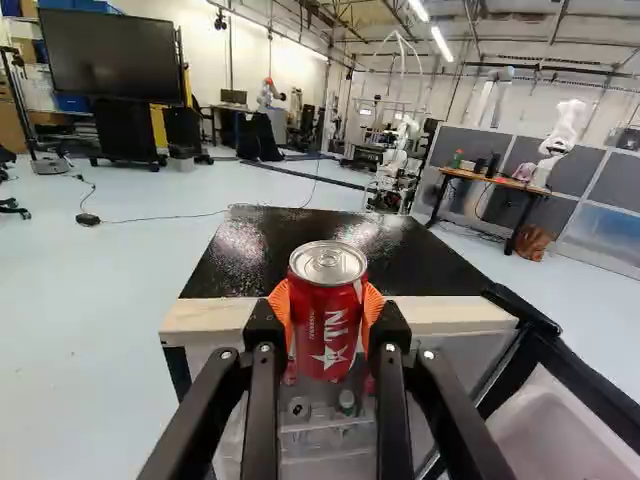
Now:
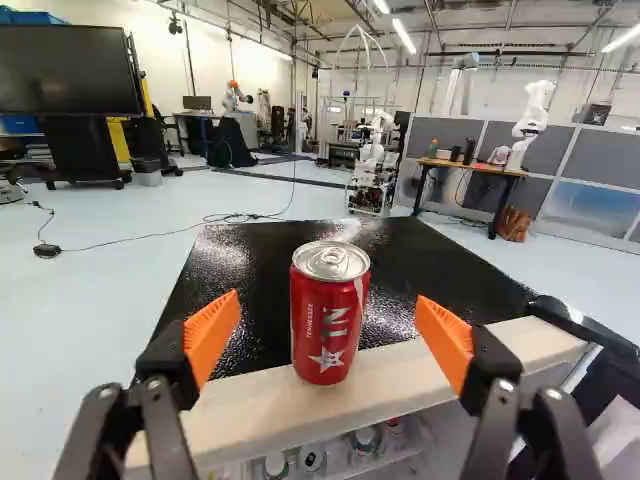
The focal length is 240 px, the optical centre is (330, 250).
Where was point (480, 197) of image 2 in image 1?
[501, 212]
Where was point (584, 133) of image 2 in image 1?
[615, 157]
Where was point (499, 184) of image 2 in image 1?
[521, 200]
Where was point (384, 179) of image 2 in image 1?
[404, 185]
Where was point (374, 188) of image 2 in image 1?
[393, 193]
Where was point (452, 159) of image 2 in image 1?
[475, 171]
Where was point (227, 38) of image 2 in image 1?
[268, 36]
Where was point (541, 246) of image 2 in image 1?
[557, 267]
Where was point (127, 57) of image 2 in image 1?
[173, 49]
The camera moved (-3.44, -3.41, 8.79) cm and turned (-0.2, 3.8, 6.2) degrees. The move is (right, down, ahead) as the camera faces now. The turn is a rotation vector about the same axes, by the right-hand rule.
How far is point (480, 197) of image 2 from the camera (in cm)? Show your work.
In image 1: (501, 212)
Lens distortion: small
Corrected for the turn = (501, 212) rotated by (0.2, -3.8, -6.2) degrees = (473, 196)
Shift in x = 473 - 480 = -7 px, too small to triangulate
Depth ≈ 303.6 cm
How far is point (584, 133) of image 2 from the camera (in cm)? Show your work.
In image 1: (615, 157)
Lens distortion: too large to triangulate
Depth ≈ 242.4 cm
